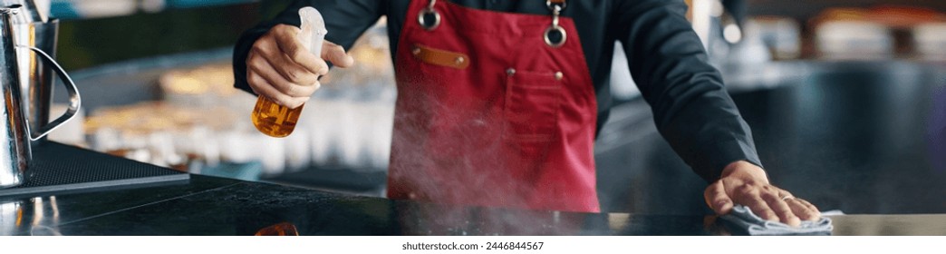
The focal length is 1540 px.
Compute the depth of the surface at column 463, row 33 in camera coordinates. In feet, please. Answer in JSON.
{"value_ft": 9.0}

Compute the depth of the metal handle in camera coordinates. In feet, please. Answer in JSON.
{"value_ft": 7.1}

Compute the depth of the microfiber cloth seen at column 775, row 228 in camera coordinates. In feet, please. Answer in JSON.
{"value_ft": 6.6}

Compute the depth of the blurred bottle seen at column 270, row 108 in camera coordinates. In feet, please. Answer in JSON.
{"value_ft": 7.9}

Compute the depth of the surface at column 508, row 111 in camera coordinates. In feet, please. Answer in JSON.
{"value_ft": 9.0}

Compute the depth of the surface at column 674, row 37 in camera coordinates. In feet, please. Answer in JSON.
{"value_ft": 8.5}

